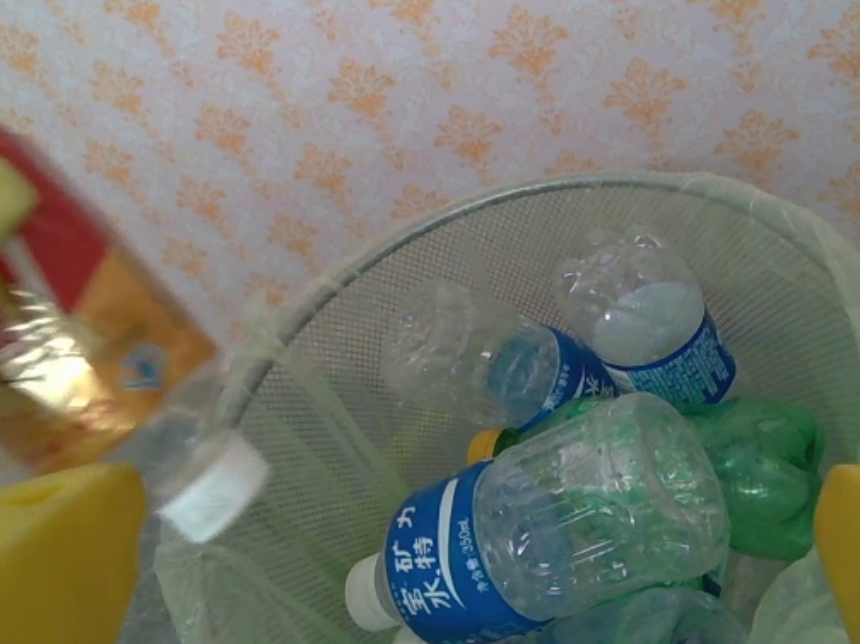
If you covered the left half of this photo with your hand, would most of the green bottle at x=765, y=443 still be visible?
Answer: Yes.
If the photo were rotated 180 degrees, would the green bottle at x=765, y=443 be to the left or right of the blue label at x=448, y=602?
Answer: Left.
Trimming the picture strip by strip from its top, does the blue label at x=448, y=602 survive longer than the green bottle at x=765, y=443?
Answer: Yes.
